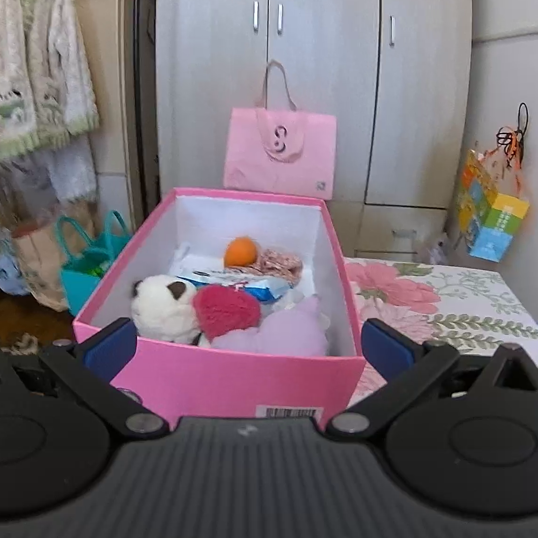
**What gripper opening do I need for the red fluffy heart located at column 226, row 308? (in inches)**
Best guess: 2.3 inches.

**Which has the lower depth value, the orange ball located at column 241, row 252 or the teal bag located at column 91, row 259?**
The closer one is the orange ball.

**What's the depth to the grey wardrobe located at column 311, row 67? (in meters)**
Around 0.966 meters.

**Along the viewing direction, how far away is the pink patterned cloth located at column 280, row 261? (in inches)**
Roughly 17.7 inches from the viewpoint.

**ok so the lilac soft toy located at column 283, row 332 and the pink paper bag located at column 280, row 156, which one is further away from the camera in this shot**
The pink paper bag lies farther out.

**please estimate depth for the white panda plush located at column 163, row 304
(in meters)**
Somewhere near 0.321 meters.

